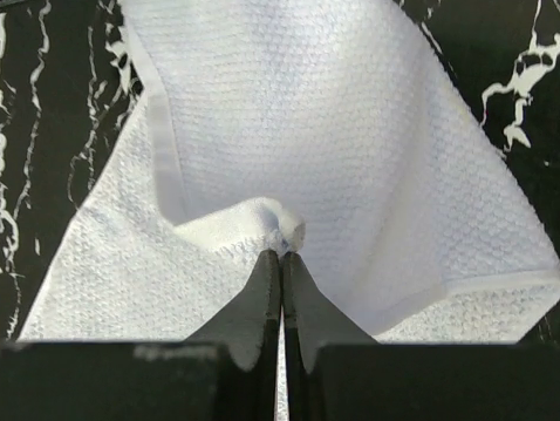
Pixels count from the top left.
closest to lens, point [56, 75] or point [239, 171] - point [239, 171]
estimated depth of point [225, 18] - 23.8 cm
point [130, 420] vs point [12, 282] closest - point [130, 420]
